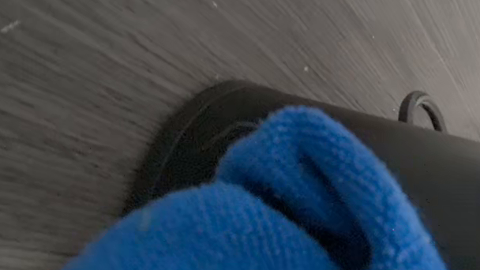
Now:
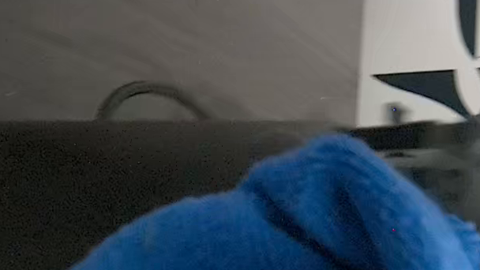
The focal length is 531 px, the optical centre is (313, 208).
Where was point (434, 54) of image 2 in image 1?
out of view
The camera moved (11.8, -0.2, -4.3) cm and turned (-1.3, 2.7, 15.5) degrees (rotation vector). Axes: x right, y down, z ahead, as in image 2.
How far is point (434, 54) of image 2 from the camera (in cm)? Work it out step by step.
In image 1: out of view, so can't triangulate
Depth by eye ≈ 67.0 cm
